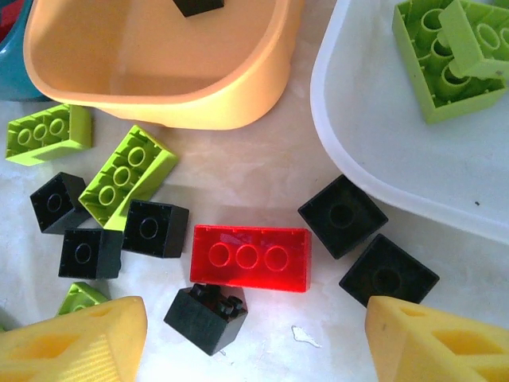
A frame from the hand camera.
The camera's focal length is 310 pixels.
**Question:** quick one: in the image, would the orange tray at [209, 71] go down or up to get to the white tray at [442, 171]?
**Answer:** Down

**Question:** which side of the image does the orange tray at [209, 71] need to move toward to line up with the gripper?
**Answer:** Right

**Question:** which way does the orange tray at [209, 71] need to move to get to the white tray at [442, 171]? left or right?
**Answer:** Right

